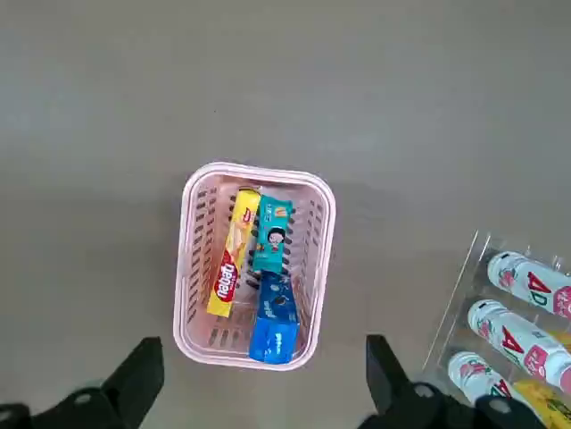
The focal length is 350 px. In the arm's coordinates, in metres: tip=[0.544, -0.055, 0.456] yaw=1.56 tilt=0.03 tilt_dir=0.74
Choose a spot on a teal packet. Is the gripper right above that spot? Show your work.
Teal packet: at (274, 210)
Spot straight below the gripper: (277, 214)
Error right in the picture ~ -0.005 m
Error up in the picture ~ 0.007 m
Picture right, in the arm's axes = (cos(yaw), sin(yaw)) = (cos(1.56), sin(1.56)) = (0.011, 1.000)
Picture up, in the arm's axes = (-sin(yaw), cos(yaw)) = (-1.000, 0.011)
Move = error right * picture right + error up * picture up = -0.005 * (0.011, 1.000) + 0.007 * (-1.000, 0.011) = (-0.007, -0.005) m
Goal = tip + move = (0.544, -0.055) + (-0.007, -0.005) = (0.537, -0.060) m
Length of the move = sqrt((-0.007)**2 + (-0.005)**2) = 0.009 m
Lined up (within 0.02 m)? 0.009 < 0.02, so yes
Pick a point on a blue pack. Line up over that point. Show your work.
Blue pack: at (272, 344)
Spot straight below the gripper: (277, 214)
Error right in the picture ~ -0.007 m
Error up in the picture ~ -0.151 m
Picture right, in the arm's axes = (cos(yaw), sin(yaw)) = (cos(1.56), sin(1.56)) = (0.011, 1.000)
Picture up, in the arm's axes = (-sin(yaw), cos(yaw)) = (-1.000, 0.011)
Move = error right * picture right + error up * picture up = -0.007 * (0.011, 1.000) + (-0.151) * (-1.000, 0.011) = (0.151, -0.009) m
Goal = tip + move = (0.544, -0.055) + (0.151, -0.009) = (0.695, -0.064) m
Length of the move = sqrt(0.151**2 + (-0.009)**2) = 0.151 m
Lined up to begin with (within 0.02 m)? 0.151 >= 0.02, so no
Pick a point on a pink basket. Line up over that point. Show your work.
Pink basket: at (209, 339)
Spot straight below the gripper: (277, 214)
Error right in the picture ~ -0.104 m
Error up in the picture ~ -0.177 m
Picture right, in the arm's axes = (cos(yaw), sin(yaw)) = (cos(1.56), sin(1.56)) = (0.011, 1.000)
Picture up, in the arm's axes = (-sin(yaw), cos(yaw)) = (-1.000, 0.011)
Move = error right * picture right + error up * picture up = -0.104 * (0.011, 1.000) + (-0.177) * (-1.000, 0.011) = (0.176, -0.106) m
Goal = tip + move = (0.544, -0.055) + (0.176, -0.106) = (0.720, -0.161) m
Length of the move = sqrt(0.176**2 + (-0.106)**2) = 0.205 m
Lined up to begin with (within 0.02 m)? 0.205 >= 0.02, so no
